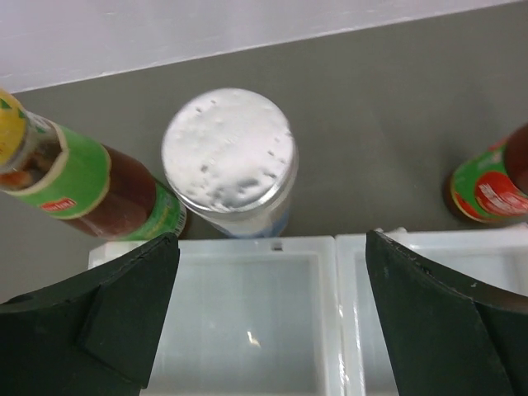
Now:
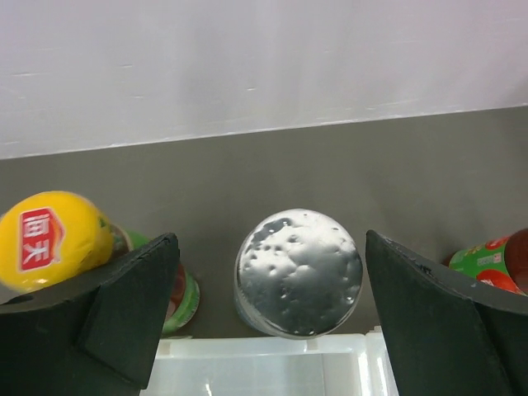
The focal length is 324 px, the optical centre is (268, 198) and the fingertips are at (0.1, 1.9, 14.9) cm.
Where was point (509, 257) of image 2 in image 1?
[508, 157]
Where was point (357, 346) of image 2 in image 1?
[326, 248]
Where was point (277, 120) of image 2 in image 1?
[269, 33]
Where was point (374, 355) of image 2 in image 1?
[342, 258]
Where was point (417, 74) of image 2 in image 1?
out of view
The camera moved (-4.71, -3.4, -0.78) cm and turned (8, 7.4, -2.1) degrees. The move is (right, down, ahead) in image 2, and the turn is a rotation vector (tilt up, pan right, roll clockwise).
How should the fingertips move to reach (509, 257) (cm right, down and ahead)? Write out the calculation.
Match in image 1: (508, 157)
Lens distortion: small
Corrected for the turn = (508, 157) rotated by (-8, -7.4, 2.1) degrees = (448, 211)
Disparity in x = 448 - 509 = -61 px
Pixels from centre = 448 - 268 = 180 px
Depth = (focal length × move right - pixels from centre × move ahead) / disparity = (324 × (-4.71) - 180 × (-0.78)) / (-61) = (-1526.04 - (-140.4)) / (-61) = -1385.64 / (-61) = 22.7 cm
Right of the camera ≈ 17.2 cm
Down from the camera ≈ 4.2 cm
From the fingertips = (right, down, depth) - fingertips = (17.2, 4.2, 22.7) - (0.1, 1.9, 14.9) = (17.1, 2.3, 7.8) cm
Between the fingers? no
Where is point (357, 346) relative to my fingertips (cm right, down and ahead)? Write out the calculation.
Match in image 1: (326, 248)
Lens distortion: small
Corrected for the turn = (326, 248) rotated by (-8, -7.4, 2.1) degrees = (282, 296)
Disparity in x = 282 - 357 = -75 px
Pixels from centre = 282 - 268 = 14 px
Depth = (focal length × move right - pixels from centre × move ahead) / disparity = (324 × (-4.71) - 14 × (-0.78)) / (-75) = (-1526.04 - (-10.92)) / (-75) = -1515.12 / (-75) = 20.2 cm
Right of the camera ≈ 5.7 cm
Down from the camera ≈ 9.4 cm
From the fingertips = (right, down, depth) - fingertips = (5.7, 9.4, 20.2) - (0.1, 1.9, 14.9) = (5.6, 7.5, 5.3) cm
Between the fingers? no
